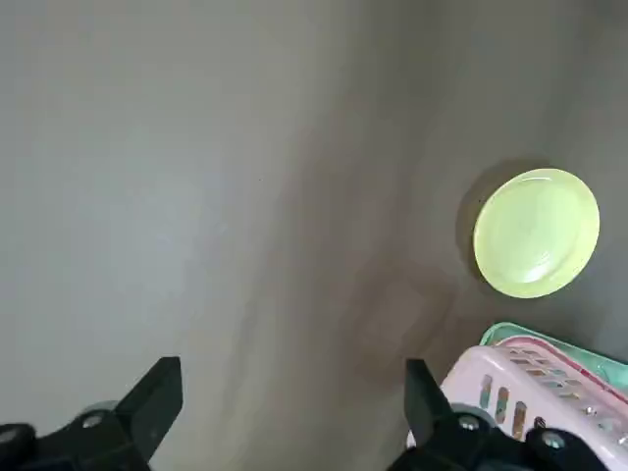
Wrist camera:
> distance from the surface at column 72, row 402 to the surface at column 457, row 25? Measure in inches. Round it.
29 in.
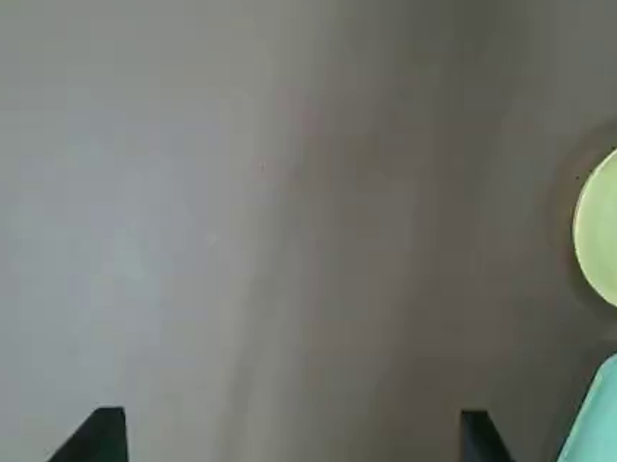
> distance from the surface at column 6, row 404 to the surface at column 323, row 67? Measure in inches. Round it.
17 in.
